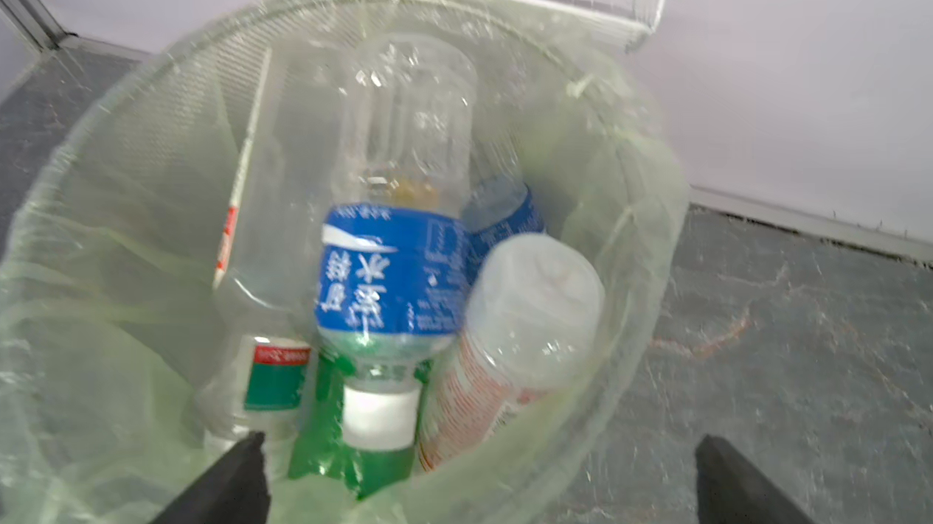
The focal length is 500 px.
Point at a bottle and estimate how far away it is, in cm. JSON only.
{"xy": [392, 235], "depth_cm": 20.5}
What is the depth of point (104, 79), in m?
0.626
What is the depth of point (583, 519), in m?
0.394
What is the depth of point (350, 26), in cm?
28.0
